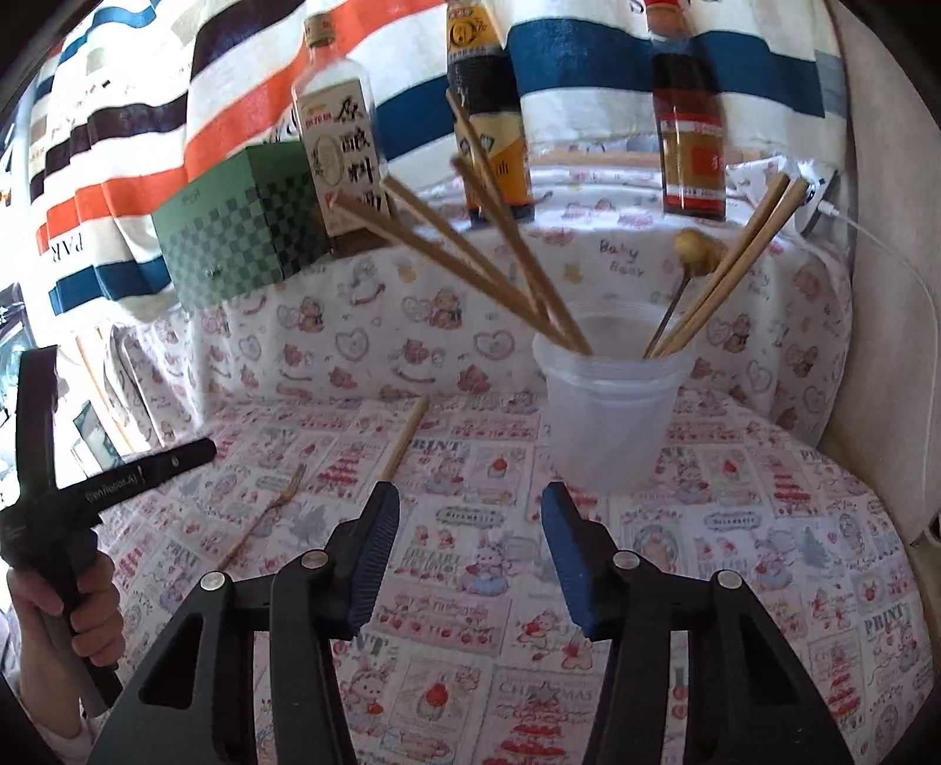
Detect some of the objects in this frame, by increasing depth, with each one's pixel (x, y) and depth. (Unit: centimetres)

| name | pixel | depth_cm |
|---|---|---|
| wooden stick | [393, 186] | 14.9 |
| translucent plastic bucket | [610, 412] | 17.8 |
| clear glass bottle | [333, 99] | 20.7 |
| green checkered box | [252, 221] | 24.2 |
| wooden stick | [421, 406] | 33.6 |

